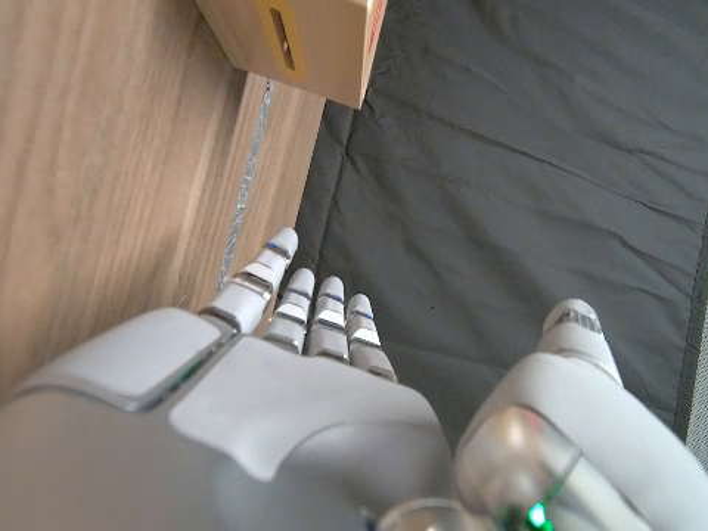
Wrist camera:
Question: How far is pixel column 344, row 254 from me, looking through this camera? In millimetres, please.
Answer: 598 millimeters

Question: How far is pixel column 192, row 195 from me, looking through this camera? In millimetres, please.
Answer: 207 millimeters

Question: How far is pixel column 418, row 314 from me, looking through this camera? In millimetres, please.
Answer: 601 millimeters

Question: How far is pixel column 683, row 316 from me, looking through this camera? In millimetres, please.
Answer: 638 millimeters

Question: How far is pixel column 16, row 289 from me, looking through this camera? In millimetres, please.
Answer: 116 millimeters

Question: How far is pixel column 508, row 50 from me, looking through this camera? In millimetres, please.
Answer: 656 millimeters

